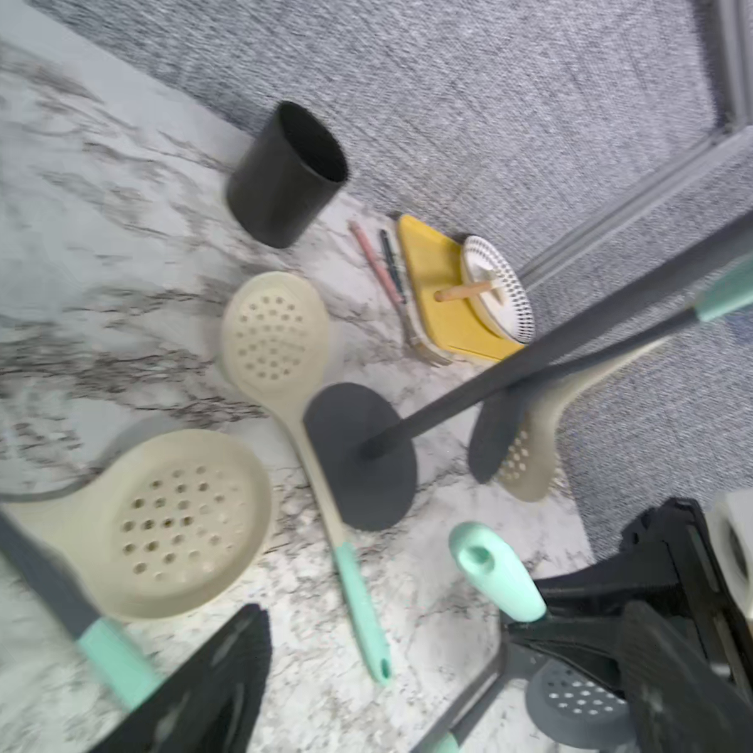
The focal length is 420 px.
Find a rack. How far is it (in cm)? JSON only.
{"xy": [539, 352], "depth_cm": 27.8}
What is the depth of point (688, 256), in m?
0.224
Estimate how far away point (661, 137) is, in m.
0.671
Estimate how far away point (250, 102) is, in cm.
45.7
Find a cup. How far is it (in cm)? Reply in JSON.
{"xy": [288, 176], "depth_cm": 36.2}
